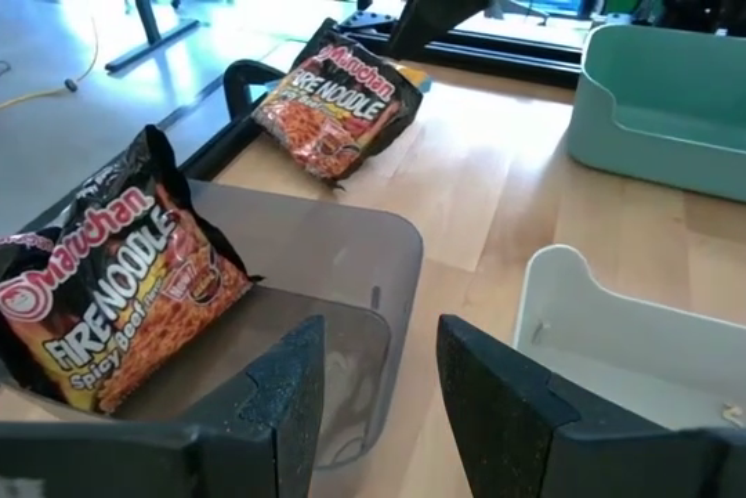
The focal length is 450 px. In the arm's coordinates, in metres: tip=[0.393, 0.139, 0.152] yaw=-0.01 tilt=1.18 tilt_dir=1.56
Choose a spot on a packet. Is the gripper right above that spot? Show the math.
Packet: at (87, 295)
Going straight down, the gripper lands: below the picture
Error right in the picture ≈ -0.131 m
Error up in the picture ≈ 0.076 m
Picture right, in the arm's axes = (cos(yaw), sin(yaw)) = (cos(-0.01), sin(-0.01)) = (1.000, -0.010)
Picture up, in the arm's axes = (-sin(yaw), cos(yaw)) = (0.010, 1.000)
Move = error right × picture right + error up × picture up = -0.131 × (1.000, -0.010) + 0.076 × (0.010, 1.000) = (-0.130, 0.077) m
New position = tip + move = (0.393, 0.139) + (-0.130, 0.077) = (0.263, 0.216) m
Distance to move = √((-0.130)² + 0.077²) = 0.151 m
Lined up (within 0.02 m)? 0.151 ≥ 0.02, so no
